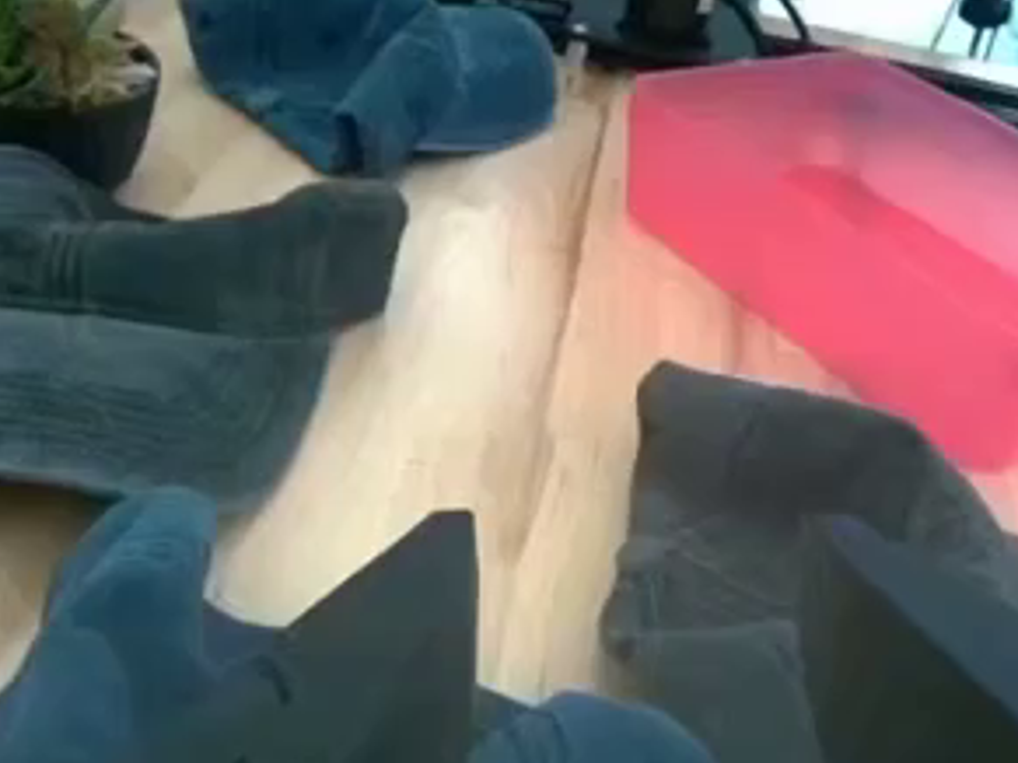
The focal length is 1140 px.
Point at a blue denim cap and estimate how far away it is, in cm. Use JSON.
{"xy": [386, 78], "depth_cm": 57.2}
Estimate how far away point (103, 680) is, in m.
0.252
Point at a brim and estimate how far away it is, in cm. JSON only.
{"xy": [502, 110], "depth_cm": 62.7}
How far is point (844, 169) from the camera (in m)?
0.667
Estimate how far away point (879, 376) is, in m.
0.474
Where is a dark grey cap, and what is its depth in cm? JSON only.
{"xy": [89, 344], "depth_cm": 36.6}
